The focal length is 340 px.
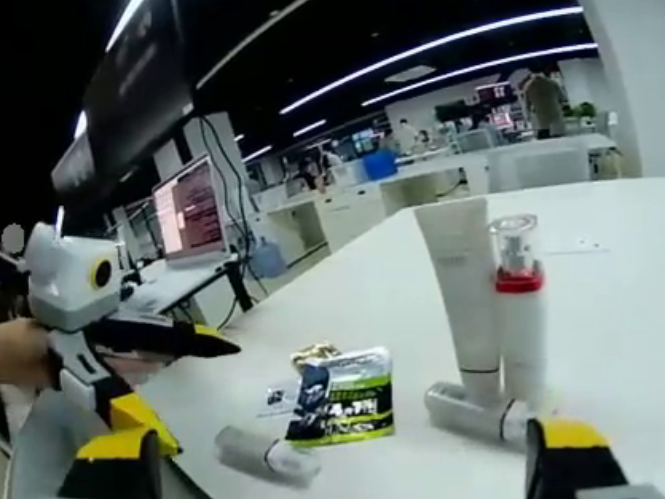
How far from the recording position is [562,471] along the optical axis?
55mm

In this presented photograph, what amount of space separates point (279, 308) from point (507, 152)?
106.8 cm

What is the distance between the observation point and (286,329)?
1.937 ft

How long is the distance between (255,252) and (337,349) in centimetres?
338.3

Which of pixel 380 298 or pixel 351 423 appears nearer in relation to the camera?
pixel 351 423

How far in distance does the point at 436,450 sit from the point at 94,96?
3.686 feet

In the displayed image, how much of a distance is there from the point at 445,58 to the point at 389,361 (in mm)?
5632

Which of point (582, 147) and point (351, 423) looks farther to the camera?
point (582, 147)

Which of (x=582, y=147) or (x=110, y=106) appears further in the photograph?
(x=582, y=147)

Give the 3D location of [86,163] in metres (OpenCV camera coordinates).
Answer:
(-1.105, -0.418, 1.181)

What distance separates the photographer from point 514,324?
222mm

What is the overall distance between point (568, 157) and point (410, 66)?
15.342 feet

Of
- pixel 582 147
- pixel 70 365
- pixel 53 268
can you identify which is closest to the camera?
pixel 70 365

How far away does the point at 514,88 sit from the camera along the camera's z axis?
3904 millimetres

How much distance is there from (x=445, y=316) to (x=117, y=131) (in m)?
0.850

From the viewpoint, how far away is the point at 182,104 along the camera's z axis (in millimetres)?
519

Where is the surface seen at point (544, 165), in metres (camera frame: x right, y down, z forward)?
(0.784, -0.335, 1.043)

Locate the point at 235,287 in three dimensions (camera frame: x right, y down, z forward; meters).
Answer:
(-0.266, 0.101, 0.883)

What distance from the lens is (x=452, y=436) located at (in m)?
0.244

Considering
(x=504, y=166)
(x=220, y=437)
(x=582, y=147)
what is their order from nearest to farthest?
(x=220, y=437)
(x=582, y=147)
(x=504, y=166)

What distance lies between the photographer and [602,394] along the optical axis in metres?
0.203

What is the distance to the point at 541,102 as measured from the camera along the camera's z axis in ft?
9.766

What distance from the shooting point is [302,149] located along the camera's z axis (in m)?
5.197
